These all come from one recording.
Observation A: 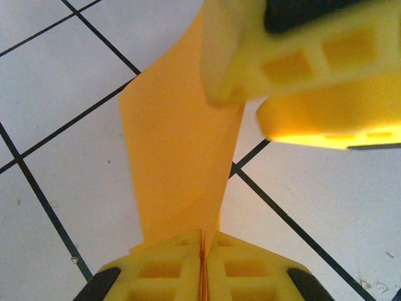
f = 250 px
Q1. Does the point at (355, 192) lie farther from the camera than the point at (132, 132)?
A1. no

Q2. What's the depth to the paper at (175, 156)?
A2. 15.5 centimeters

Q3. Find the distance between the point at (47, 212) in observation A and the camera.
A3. 14.5 centimeters

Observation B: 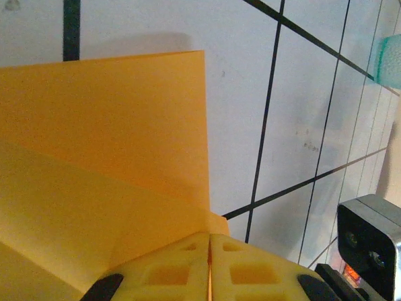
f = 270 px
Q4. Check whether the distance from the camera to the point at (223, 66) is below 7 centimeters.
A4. no

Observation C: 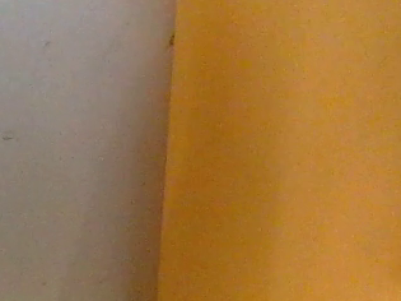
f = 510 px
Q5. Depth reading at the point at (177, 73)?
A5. 8.2 centimeters

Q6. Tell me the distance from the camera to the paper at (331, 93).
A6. 9.6 centimeters

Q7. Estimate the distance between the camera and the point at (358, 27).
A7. 9.7 centimeters

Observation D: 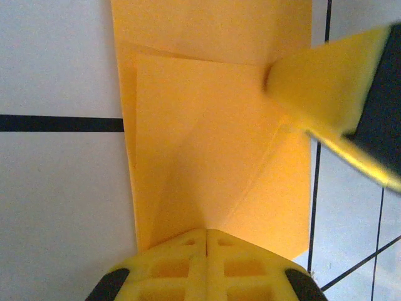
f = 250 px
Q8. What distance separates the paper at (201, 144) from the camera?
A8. 8.9 centimeters

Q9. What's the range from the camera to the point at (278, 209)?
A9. 12.0 centimeters

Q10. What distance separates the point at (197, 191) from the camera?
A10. 9.1 centimeters

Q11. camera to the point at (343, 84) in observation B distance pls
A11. 22.8 centimeters

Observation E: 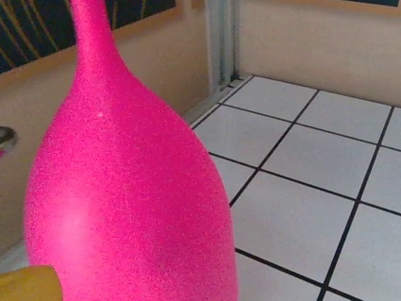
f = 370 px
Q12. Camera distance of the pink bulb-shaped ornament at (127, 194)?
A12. 11.8 centimeters

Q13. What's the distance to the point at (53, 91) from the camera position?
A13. 36.0 centimeters

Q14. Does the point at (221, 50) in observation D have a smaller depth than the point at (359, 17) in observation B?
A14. yes

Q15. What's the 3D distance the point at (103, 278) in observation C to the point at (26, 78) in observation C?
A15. 3.5 centimeters

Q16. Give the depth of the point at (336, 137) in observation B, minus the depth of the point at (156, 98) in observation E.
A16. 11.6 centimeters

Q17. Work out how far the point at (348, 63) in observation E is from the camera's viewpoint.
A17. 49.7 centimeters

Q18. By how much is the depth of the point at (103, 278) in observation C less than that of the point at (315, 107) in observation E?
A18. 38.4 centimeters

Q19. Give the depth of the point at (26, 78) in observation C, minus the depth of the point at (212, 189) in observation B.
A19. -4.6 centimeters

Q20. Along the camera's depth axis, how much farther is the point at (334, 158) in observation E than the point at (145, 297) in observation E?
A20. 25.2 centimeters

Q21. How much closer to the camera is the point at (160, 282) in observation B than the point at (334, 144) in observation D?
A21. 3.3 centimeters

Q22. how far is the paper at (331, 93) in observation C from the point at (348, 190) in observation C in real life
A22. 2.0 centimeters

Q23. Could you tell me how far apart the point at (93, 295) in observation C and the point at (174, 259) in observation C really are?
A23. 1.5 centimeters

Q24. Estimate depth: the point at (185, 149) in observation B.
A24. 9.7 centimeters

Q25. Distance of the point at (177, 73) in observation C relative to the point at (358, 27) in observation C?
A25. 3.8 centimeters

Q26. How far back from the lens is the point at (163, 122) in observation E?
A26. 12.6 centimeters

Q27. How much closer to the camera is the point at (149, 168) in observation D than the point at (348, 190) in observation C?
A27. 2.3 centimeters

